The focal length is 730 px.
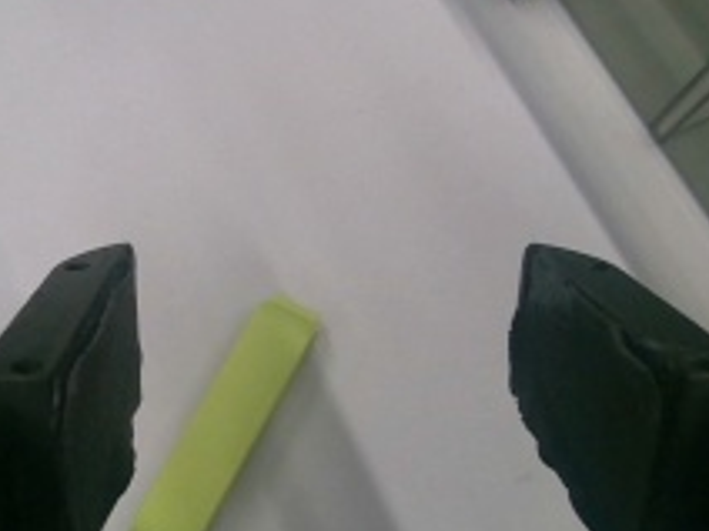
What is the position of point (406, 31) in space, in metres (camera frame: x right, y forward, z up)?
(0.012, 0.180, 0.058)

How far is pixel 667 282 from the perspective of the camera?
165 millimetres

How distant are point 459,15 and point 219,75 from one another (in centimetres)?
6.1

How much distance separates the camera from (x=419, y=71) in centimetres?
17.7

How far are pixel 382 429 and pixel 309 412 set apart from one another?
0.051ft

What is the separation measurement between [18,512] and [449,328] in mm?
105

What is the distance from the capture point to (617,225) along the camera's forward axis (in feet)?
0.55

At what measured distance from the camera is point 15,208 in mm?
162

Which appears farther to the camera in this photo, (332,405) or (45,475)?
(332,405)

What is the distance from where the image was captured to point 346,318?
6.25 inches

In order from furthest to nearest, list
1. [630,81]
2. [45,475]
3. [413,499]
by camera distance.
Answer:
[630,81]
[413,499]
[45,475]

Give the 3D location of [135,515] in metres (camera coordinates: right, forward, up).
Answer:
(-0.045, 0.145, -0.051)

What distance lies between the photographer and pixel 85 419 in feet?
0.25

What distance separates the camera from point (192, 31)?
17.8 centimetres

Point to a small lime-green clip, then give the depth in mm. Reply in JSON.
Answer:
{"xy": [215, 452], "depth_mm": 139}

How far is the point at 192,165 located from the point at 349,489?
8.0cm

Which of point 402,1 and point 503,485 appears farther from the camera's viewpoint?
point 402,1

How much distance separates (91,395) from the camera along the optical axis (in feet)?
0.25
